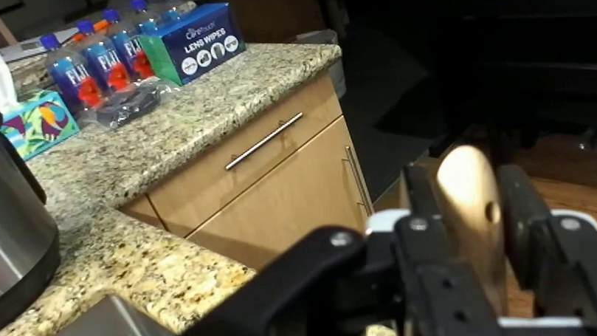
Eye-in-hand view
Give me a length estimate for the blue box at pixel (193, 43). 7.9in
Tell me how far into the scene the blue box at pixel (193, 43) sits, measured from the camera. 45.5in
i wonder if the blue box at pixel (193, 43) is wider than 2in yes
